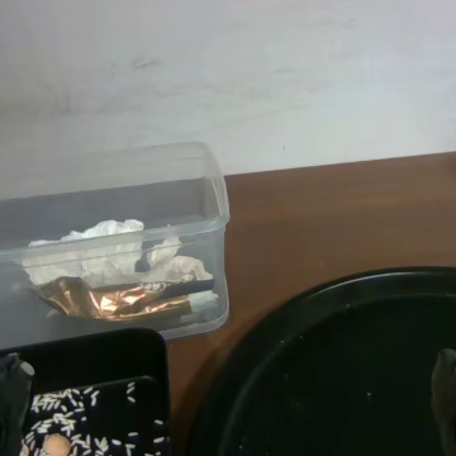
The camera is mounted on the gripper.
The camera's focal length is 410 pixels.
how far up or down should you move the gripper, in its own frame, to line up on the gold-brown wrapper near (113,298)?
down 12 centimeters
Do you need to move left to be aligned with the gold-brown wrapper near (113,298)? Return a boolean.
true
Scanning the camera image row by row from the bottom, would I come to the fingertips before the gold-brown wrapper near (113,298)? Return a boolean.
true
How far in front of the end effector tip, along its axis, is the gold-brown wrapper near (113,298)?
19 centimeters
